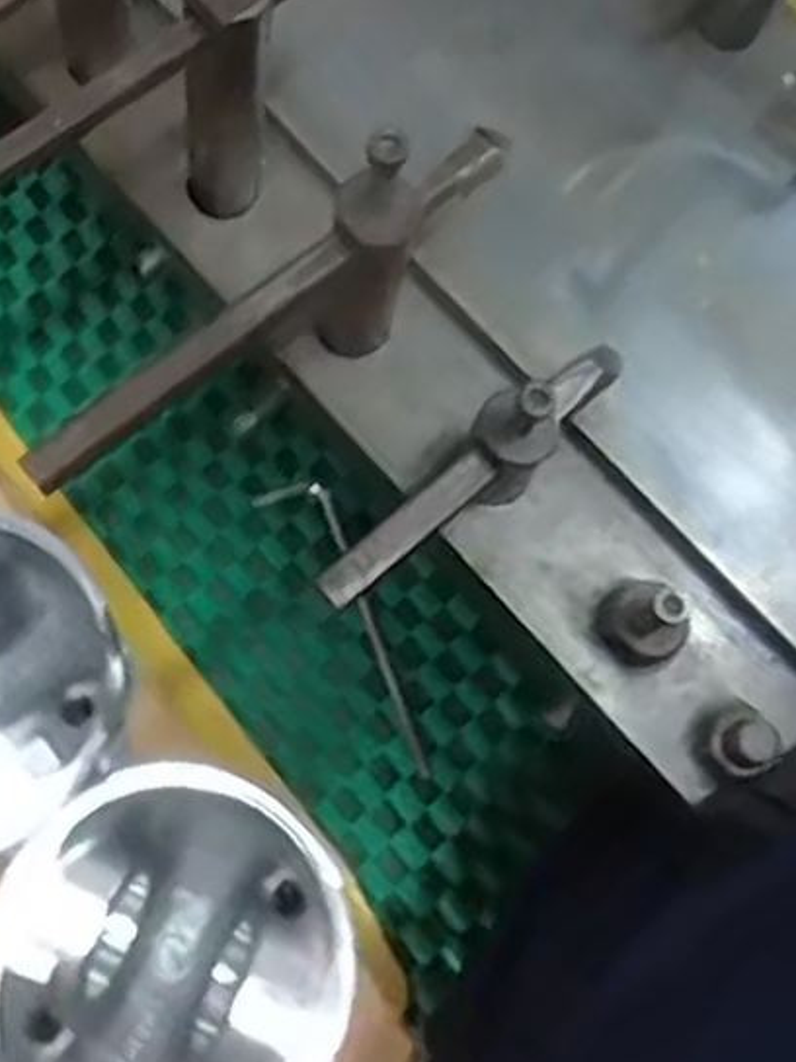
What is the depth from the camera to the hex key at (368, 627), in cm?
48.9
